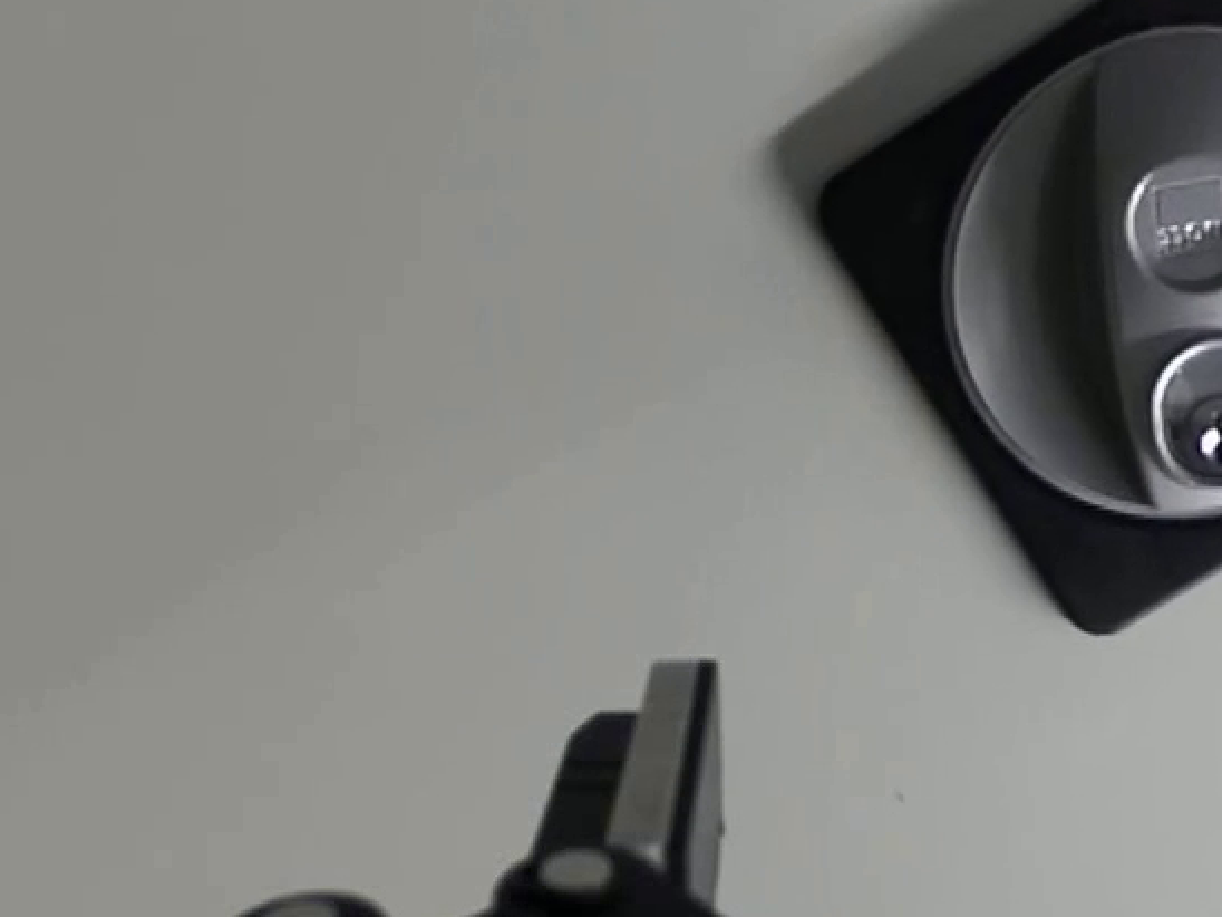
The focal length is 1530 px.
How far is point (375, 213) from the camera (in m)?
0.239
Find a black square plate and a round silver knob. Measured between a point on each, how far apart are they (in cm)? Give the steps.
Black square plate: at (913, 204), depth ≈ 23.6 cm
Round silver knob: at (1189, 282), depth ≈ 22.5 cm
Offset across the image ≈ 4.3 cm
Depth offset = 23.6 - 22.5 = 1.1 cm
Total distance = √(offset across the image² + depth offset²) = √(4.3² + 1.1²) = 4.4 cm
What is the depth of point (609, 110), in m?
0.236
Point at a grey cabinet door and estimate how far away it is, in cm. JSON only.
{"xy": [90, 393], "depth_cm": 24.5}
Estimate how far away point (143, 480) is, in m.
0.248
